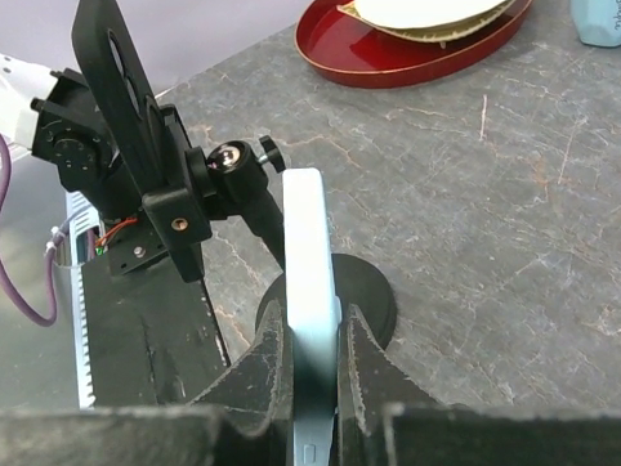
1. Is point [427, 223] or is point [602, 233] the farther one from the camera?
point [427, 223]
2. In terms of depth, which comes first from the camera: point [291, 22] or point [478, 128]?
point [478, 128]
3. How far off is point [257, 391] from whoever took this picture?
approximately 84 millimetres
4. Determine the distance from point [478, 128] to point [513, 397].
approximately 267 millimetres
